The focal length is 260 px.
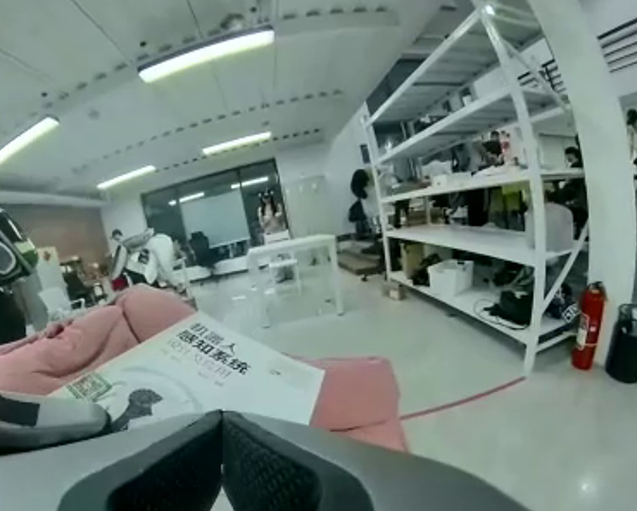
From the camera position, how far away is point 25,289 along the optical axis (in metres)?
2.216

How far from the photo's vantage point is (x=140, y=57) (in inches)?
70.72

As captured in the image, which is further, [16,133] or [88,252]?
[88,252]

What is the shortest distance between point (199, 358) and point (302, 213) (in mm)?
5151

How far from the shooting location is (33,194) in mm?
2553

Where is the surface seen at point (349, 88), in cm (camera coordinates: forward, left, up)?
(396.6, -61.3, 258.5)

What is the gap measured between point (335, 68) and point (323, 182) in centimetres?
235.3

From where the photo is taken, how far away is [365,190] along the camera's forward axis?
5681mm

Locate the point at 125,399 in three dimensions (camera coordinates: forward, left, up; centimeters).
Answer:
(14.6, 14.5, -11.4)

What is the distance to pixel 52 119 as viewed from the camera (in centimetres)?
147.5

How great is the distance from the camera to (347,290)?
3173 millimetres

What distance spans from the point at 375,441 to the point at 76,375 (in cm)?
62.1

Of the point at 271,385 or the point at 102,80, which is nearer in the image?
the point at 271,385

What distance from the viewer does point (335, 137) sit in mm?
5496

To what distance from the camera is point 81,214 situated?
3.796m

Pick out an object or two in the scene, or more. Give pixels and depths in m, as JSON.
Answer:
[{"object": "book", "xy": [211, 368], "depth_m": 0.222}]

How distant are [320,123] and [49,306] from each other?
5783 millimetres
